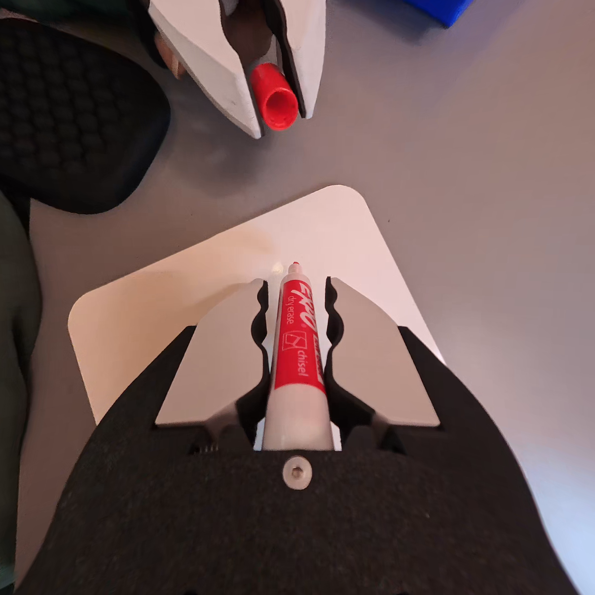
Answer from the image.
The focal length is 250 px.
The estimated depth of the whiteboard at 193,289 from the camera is 0.18 m.
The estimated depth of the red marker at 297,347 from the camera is 0.08 m.
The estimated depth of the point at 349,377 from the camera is 0.07 m.
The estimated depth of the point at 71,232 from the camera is 0.19 m.
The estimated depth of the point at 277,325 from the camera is 0.10 m.
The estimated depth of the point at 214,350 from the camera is 0.08 m.
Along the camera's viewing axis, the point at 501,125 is 0.18 m out.
